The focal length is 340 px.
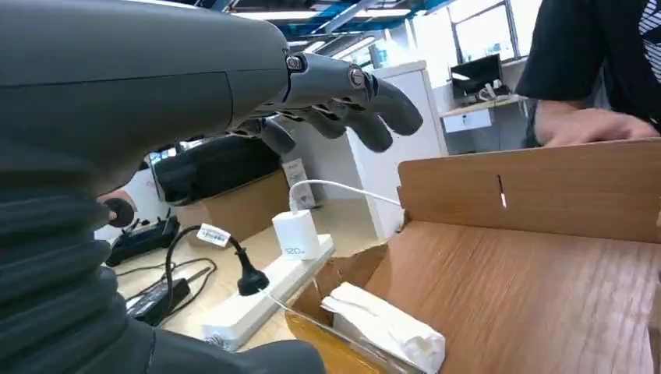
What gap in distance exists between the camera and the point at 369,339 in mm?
205

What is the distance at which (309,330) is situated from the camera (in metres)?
0.23

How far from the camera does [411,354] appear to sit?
0.19 meters

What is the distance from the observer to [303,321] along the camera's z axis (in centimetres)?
22.7

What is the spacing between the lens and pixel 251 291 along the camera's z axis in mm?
378

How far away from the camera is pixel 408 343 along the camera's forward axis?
0.19 m
